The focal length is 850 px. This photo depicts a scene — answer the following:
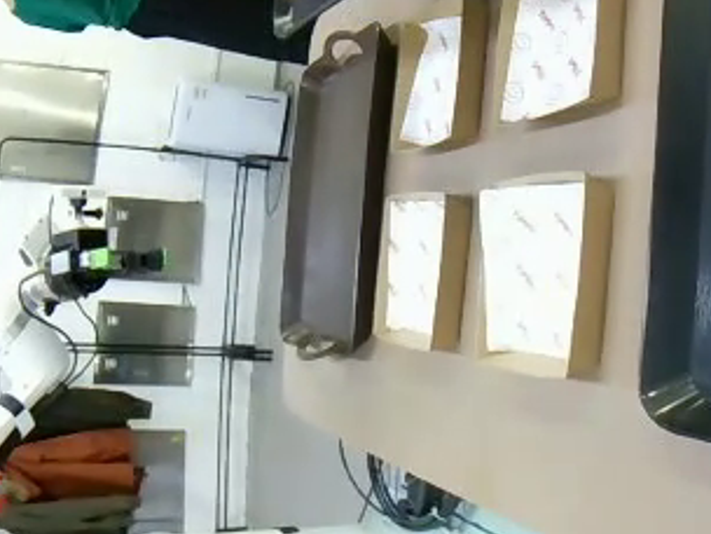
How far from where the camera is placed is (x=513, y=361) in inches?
25.12

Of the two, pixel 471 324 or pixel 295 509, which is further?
pixel 295 509

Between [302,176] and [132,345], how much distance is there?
3.10 metres

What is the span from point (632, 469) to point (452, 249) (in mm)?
297

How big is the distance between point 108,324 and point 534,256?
3.69 m

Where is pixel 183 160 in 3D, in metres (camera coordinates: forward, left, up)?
(4.134, 0.853, 0.530)

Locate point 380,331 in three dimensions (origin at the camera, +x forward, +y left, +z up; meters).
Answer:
(0.914, -0.026, -0.069)

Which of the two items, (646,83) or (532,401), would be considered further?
(532,401)

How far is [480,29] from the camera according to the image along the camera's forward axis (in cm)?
76.5

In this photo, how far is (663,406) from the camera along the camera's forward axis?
472 mm

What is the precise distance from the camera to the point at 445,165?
0.82m

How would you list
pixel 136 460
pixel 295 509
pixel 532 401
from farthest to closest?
pixel 136 460 > pixel 295 509 > pixel 532 401

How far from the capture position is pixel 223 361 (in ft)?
13.88

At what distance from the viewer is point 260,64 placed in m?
4.23

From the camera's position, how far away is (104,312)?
4.04m

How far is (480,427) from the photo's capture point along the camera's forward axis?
28.07 inches

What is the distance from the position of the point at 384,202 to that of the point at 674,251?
0.49m

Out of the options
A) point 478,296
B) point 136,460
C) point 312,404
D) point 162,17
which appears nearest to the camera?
point 478,296

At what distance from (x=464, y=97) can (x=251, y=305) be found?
358.2 centimetres

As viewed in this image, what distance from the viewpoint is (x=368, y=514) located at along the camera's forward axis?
1127 mm

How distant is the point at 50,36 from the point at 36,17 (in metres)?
1.34

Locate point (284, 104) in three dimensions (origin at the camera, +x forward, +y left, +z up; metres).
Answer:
(4.224, 0.370, 0.815)
